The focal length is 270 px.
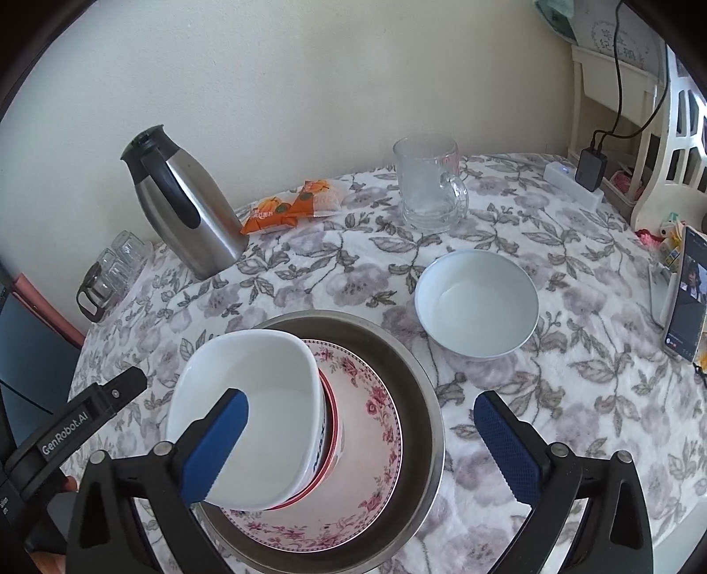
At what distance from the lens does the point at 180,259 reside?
1.266 feet

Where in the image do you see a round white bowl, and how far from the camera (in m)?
[477,304], 0.251 m

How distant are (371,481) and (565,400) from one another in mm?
194

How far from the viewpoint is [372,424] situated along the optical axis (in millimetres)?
200

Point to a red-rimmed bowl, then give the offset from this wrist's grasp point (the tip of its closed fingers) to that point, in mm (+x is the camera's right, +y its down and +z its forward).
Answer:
(332, 434), offset (-16, 35, 16)

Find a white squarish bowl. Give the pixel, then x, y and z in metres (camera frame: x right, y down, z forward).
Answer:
[256,389], at (-0.070, 0.053, 0.172)

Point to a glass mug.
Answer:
(426,186)

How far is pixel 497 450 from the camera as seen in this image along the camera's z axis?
8.0 centimetres

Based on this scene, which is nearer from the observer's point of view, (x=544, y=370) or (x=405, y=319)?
(x=544, y=370)

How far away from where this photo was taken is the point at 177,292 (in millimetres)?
430

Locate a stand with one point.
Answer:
[658,296]

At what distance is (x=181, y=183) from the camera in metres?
0.292

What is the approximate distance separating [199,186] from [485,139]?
0.554 metres

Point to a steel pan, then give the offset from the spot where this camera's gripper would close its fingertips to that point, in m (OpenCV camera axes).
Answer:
[420, 375], offset (0.044, 0.010, 0.060)

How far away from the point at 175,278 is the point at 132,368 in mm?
402

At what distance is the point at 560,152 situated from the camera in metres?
0.436

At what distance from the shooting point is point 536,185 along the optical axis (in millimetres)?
359

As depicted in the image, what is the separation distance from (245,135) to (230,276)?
0.993 ft

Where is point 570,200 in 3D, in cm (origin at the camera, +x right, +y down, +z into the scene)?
(35.7, -18.7, 32.6)

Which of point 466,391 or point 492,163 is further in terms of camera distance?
point 492,163

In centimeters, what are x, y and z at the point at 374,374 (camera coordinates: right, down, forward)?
(1.2, 4.7, 20.0)

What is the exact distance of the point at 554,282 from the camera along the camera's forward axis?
0.834 ft
